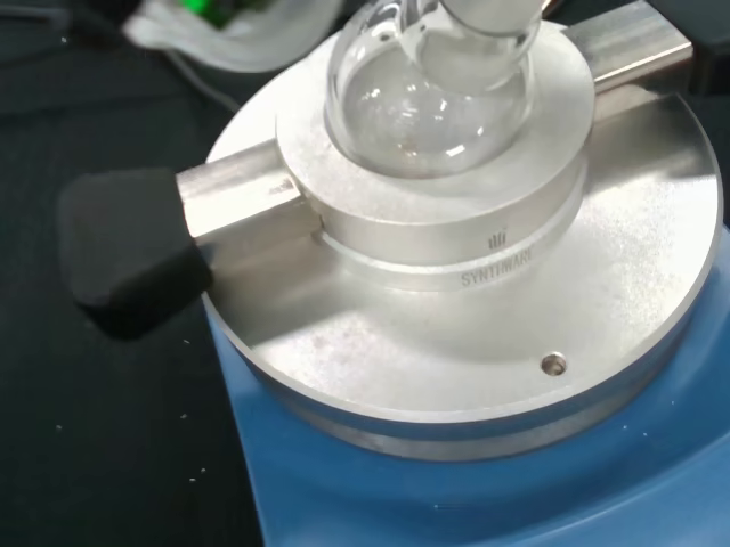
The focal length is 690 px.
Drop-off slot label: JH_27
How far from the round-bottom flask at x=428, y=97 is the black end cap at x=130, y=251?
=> approximately 7.7 cm
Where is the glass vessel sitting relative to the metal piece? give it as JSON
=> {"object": "glass vessel", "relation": "in", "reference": "round metal holder"}
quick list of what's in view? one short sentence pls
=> Clear glassware, a round metal holder with black-ended handles, a blue base, a dark surface and part of a whitish object with something green at the top edge.
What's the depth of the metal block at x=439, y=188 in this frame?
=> approximately 15.7 cm
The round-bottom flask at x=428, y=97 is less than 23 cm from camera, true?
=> yes
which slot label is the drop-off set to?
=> JH_27
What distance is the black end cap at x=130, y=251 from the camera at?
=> approximately 16.2 cm
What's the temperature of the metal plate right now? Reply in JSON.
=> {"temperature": null, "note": "can't tell from a photo"}
